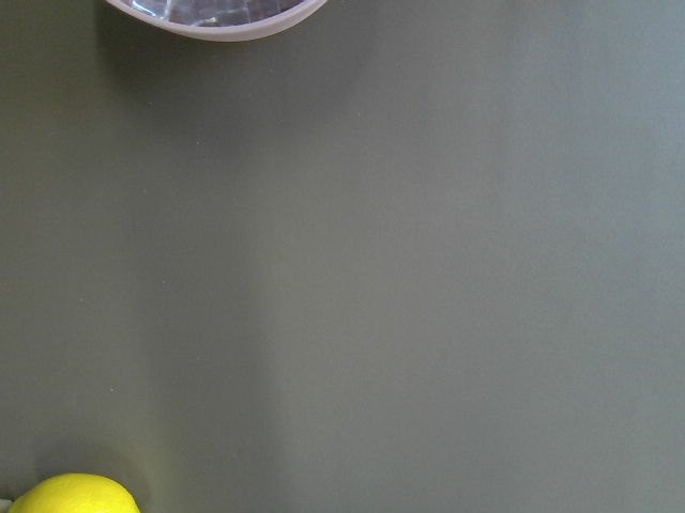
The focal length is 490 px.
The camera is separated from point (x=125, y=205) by 0.366 m.
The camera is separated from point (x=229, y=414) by 0.387 m.
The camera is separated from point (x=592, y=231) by 0.379 m.
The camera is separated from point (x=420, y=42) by 0.360 m.
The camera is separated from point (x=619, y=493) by 0.404 m.
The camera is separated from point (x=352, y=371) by 0.386 m.
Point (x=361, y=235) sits 0.374 m from the camera.
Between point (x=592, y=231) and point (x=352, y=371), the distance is 0.214 m.
